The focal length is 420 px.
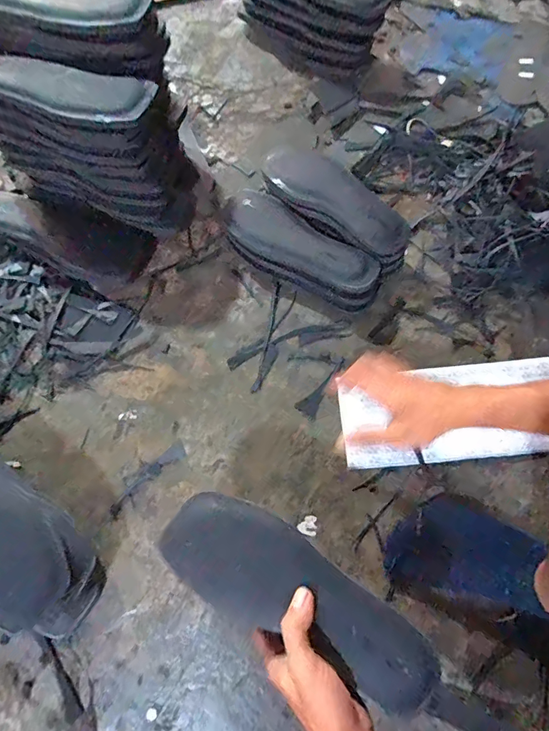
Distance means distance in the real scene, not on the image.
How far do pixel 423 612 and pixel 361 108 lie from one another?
2.466ft

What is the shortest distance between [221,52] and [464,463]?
2.676 ft

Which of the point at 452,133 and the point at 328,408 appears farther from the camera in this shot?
the point at 452,133

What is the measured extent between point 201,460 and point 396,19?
2.896 ft

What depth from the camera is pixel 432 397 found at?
41.2cm

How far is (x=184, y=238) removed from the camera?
66.1cm

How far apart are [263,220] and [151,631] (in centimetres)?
54.2

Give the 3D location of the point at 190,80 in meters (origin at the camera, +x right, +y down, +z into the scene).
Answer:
(-0.151, -0.514, 0.771)

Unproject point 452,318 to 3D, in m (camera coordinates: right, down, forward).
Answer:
(0.250, -0.067, 0.586)

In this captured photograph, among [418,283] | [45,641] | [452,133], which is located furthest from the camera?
[452,133]

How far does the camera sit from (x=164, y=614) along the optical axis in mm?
489

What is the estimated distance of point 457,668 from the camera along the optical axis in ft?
1.478

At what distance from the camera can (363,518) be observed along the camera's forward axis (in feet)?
1.668

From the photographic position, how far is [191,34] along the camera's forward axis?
2.641ft

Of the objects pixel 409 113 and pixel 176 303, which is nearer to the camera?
pixel 176 303

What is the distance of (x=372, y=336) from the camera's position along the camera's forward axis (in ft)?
1.933

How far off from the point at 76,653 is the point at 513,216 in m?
0.782

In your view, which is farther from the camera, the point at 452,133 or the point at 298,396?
the point at 452,133

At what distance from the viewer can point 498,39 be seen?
77.9 cm

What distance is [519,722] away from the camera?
0.429 metres

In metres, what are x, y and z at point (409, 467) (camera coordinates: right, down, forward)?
(0.168, 0.126, 0.518)

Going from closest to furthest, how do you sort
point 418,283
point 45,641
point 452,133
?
1. point 45,641
2. point 418,283
3. point 452,133

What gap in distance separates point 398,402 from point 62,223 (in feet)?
1.838
